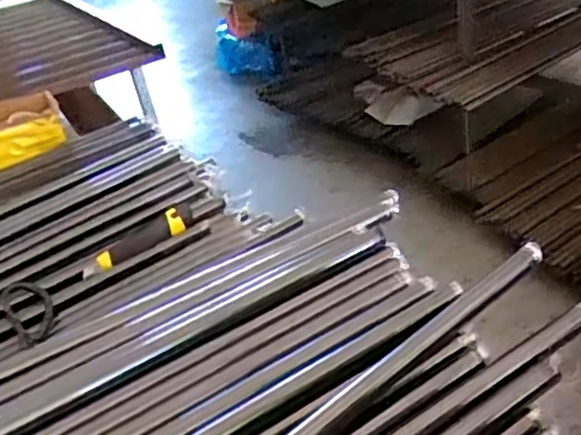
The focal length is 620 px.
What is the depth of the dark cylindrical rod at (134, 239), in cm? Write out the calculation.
Edges: (82, 277), (192, 211)
Real size ≈ 17.3 cm
Apparent size = √((192 - 82)² + (277 - 211)²) = 128 px
Distance from the camera = focal length · real size / apparent size = 620 · 17.3 / 128 = 83.8 cm
